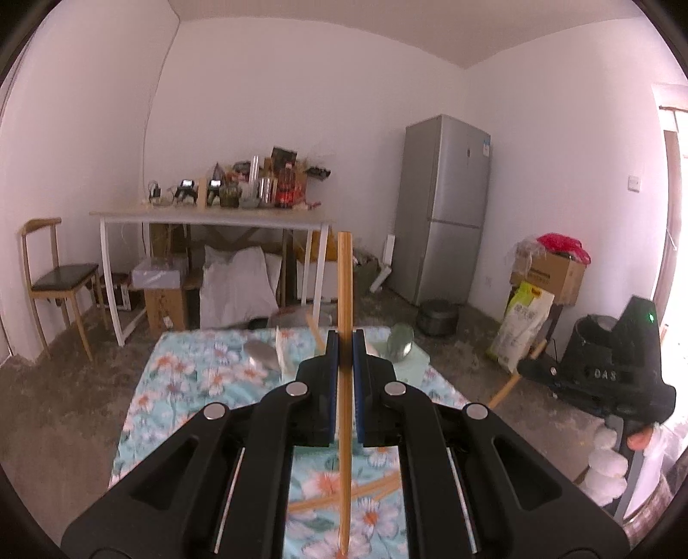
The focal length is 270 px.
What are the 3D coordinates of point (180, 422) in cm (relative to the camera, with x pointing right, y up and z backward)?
(-23.5, -21.3, -27.8)

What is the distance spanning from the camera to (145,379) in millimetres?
354

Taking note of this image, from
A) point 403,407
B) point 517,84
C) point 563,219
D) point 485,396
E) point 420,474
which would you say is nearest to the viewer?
point 420,474

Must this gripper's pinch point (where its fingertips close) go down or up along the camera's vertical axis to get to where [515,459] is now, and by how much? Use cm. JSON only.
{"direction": "down", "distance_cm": 1.8}

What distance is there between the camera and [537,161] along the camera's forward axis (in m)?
1.589

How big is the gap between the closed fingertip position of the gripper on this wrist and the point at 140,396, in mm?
427

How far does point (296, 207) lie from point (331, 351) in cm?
151.3

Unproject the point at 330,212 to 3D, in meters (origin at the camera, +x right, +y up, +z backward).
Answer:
(-0.138, 0.562, -2.390)

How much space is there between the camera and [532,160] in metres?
1.637

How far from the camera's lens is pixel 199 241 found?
195.8 cm

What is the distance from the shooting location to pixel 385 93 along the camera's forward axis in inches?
86.96

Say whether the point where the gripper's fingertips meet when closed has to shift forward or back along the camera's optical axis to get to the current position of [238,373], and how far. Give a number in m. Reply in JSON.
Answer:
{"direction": "forward", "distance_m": 0.284}

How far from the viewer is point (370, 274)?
2.362 metres

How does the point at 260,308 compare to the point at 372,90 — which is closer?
the point at 260,308

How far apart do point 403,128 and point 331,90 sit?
0.826m

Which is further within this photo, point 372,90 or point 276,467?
point 372,90

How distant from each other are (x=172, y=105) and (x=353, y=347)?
284.4 centimetres

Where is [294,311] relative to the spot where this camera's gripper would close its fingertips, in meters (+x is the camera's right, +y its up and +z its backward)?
(-0.307, -0.190, -1.429)

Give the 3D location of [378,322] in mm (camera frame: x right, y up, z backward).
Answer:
(240, -352, -1888)

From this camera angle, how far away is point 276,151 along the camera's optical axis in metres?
1.800

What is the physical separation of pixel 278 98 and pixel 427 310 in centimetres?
222.7

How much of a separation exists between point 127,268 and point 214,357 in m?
2.131

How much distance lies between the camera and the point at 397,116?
2307mm

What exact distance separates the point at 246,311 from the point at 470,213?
1963 mm

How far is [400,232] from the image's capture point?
2460 mm

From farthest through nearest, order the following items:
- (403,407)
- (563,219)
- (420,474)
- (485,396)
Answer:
1. (563,219)
2. (485,396)
3. (403,407)
4. (420,474)

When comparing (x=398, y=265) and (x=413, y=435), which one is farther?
(x=398, y=265)
